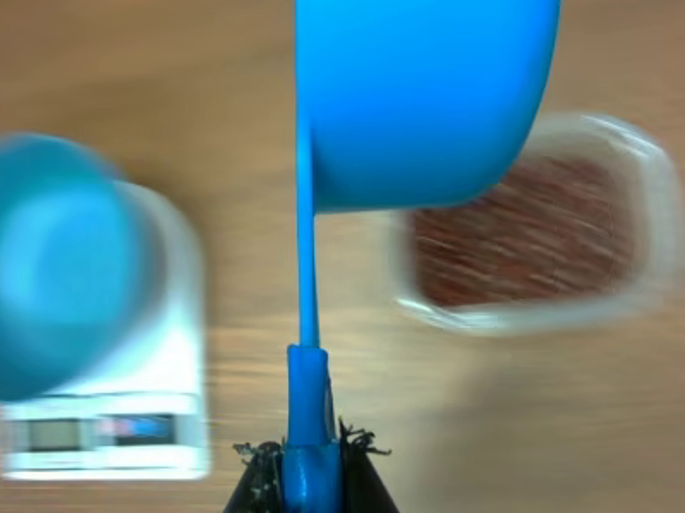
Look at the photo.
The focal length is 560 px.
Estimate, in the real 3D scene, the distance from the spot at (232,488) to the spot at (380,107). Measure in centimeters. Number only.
36.9
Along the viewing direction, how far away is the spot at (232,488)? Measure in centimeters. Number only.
39.6
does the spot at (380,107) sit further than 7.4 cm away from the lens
Yes
